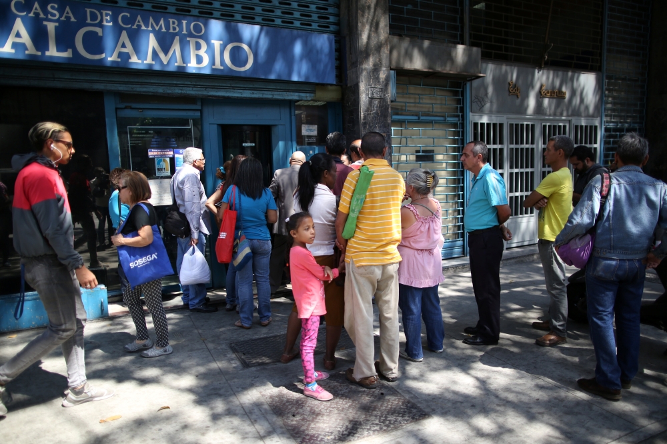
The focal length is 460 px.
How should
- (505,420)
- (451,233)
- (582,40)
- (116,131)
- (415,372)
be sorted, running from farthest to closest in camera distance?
1. (582,40)
2. (451,233)
3. (116,131)
4. (415,372)
5. (505,420)

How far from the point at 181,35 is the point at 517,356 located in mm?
5130

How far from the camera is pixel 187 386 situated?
3.71 metres

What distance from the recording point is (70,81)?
5.18 m

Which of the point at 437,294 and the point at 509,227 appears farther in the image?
the point at 509,227

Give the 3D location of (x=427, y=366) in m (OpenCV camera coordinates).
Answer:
(0.83, 1.27, 4.06)

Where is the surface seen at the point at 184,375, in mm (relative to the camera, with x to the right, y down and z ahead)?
(-1263, 1297, 3902)

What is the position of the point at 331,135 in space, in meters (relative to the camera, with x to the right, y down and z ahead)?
(-0.02, -0.94, 4.96)

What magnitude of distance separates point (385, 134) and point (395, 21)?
204cm

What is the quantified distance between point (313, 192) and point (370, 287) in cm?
96

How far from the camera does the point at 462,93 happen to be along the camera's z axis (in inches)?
316

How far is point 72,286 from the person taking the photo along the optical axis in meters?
3.37

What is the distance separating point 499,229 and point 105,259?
15.0 ft

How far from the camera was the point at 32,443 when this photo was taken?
9.76ft

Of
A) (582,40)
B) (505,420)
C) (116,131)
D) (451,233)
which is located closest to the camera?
(505,420)

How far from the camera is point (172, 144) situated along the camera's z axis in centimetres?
594

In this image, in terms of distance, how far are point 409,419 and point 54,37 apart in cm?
511

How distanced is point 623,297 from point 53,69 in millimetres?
5954

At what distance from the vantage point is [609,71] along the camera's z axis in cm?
1013

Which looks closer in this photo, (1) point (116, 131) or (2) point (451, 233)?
(1) point (116, 131)

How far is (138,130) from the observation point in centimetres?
574

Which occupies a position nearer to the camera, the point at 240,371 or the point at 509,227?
the point at 240,371

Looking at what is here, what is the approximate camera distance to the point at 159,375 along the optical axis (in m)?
3.89
